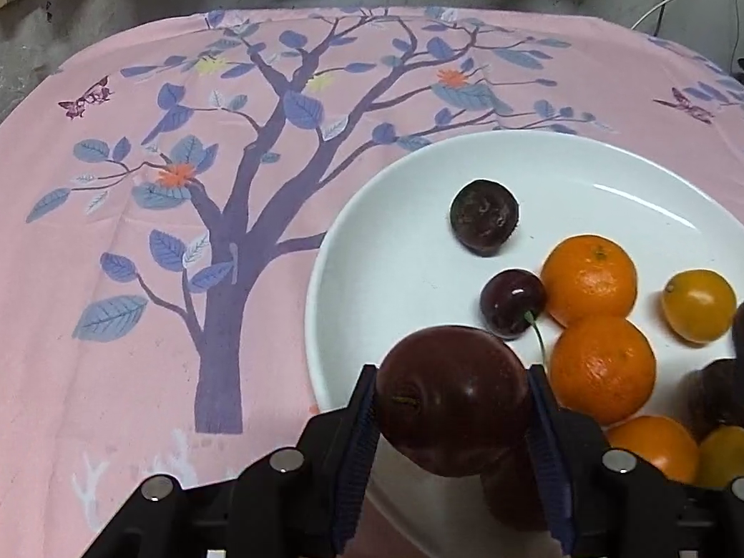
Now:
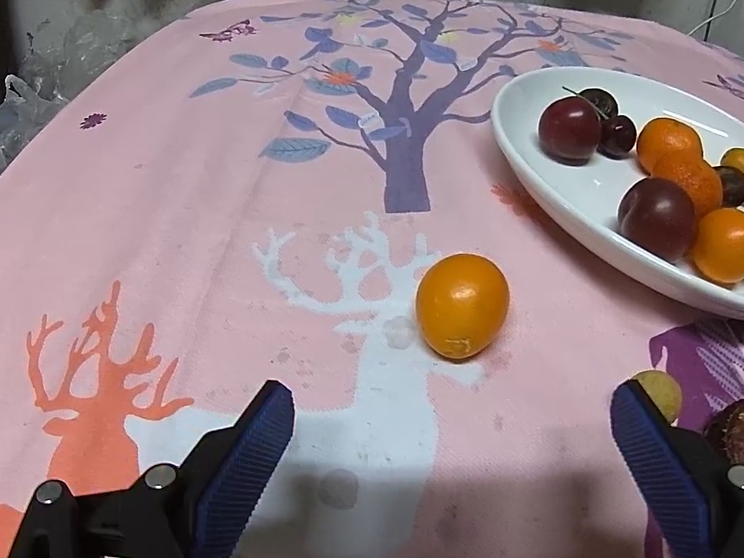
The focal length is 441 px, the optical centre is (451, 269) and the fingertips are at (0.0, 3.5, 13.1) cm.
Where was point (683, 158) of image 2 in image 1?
[600, 334]
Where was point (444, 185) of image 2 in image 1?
[259, 383]
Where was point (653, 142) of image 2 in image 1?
[564, 286]
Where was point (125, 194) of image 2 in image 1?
out of view
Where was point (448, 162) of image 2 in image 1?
[268, 337]
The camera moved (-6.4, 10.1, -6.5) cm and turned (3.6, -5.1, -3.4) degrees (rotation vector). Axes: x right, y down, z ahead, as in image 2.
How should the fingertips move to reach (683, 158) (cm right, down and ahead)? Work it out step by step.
Same point in image 1: (600, 334)
Lens distortion: too large to triangulate
Depth by eye ≈ 21.6 cm
Right of the camera ≈ 13.0 cm
Down from the camera ≈ -6.2 cm
Offset = (right, down, depth) − fingertips = (13.0, -6.2, 21.6) − (0.0, 3.5, 13.1) = (13.0, -9.7, 8.5) cm
Between the fingers? no
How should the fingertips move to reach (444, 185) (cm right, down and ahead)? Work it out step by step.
Same point in image 1: (259, 383)
Lens distortion: significant, but it mostly cancels in the depth
Without the rotation = (259, 383) rotated by (-3.6, 5.1, 3.4) degrees = (294, 398)
Parallax in y = 398 − 185 = 213 px
Pixels from centre = 398 − 269 = 129 px
Depth = (focal length × move down − pixels from centre × move ahead) / parallax = (441 × 10.1 − 129 × (-6.5)) / 213 = (4454.1 − (-838.5)) / 213 = 5292.6 / 213 = 24.8 cm
Right of the camera = (x − centre x) × depth / focal length = (444 − 451) × 24.8 / 441 = -0.4 cm
Down from the camera = (y − centre y) × depth / focal length = (185 − 269) × 24.8 / 441 = -4.7 cm
Offset = (right, down, depth) − fingertips = (-0.4, -4.7, 24.8) − (0.0, 3.5, 13.1) = (-0.4, -8.2, 11.7) cm
Between the fingers? no
